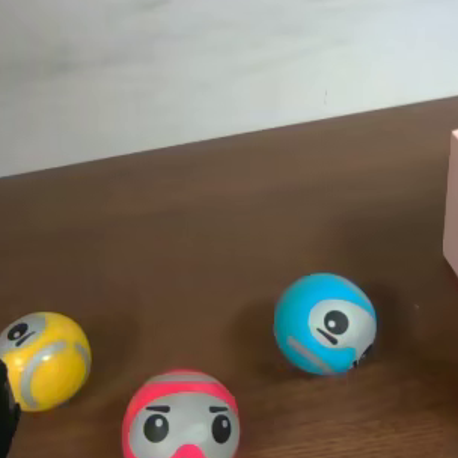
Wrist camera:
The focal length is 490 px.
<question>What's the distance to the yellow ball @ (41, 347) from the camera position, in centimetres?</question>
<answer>27.6 centimetres.</answer>
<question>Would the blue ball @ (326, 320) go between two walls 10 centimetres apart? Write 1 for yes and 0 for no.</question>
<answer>1</answer>
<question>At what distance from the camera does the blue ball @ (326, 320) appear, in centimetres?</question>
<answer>26.3 centimetres.</answer>
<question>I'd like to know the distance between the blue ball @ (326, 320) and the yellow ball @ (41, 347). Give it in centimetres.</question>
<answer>16.1 centimetres.</answer>
